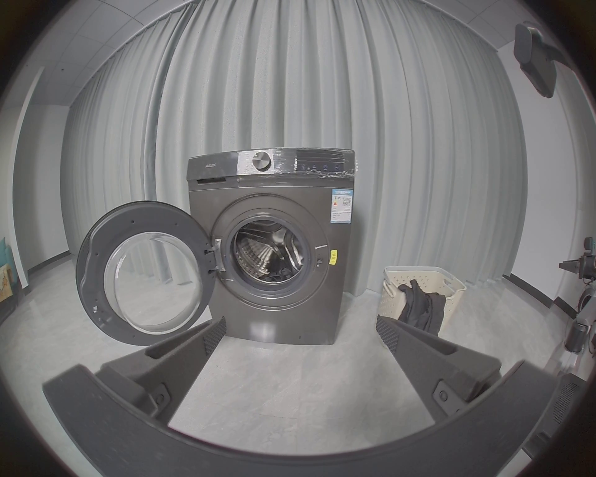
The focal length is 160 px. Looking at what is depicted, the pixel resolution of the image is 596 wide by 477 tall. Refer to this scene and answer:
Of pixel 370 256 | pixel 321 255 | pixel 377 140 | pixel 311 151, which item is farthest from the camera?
pixel 370 256

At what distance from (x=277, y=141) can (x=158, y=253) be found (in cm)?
124.0

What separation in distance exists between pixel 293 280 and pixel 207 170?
51.8 cm

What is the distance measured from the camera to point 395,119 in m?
0.764

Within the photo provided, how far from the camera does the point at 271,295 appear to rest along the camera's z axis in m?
0.619

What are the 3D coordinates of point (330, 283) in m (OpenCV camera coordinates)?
(0.122, 0.174, 0.587)

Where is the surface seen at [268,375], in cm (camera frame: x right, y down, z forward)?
(-12.5, 57.5, 54.0)

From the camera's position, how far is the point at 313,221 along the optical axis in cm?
53.2

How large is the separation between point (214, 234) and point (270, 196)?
26.2 cm

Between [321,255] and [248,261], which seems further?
[248,261]

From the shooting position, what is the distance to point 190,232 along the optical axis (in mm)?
459

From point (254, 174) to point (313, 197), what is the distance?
202mm

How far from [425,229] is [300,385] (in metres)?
1.137

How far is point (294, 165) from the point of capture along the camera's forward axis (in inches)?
18.71

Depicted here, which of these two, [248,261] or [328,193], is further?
[248,261]

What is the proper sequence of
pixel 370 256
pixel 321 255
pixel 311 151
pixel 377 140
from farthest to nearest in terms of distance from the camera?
1. pixel 370 256
2. pixel 377 140
3. pixel 321 255
4. pixel 311 151

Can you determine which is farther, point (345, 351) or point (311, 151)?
point (345, 351)

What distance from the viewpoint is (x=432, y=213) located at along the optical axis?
92.9 cm

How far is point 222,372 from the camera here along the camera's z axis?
0.521 metres

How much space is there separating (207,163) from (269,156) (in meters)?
0.229

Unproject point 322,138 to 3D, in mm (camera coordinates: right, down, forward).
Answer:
(151, -610, 881)

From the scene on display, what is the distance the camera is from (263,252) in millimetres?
894

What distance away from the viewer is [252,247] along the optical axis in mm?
890
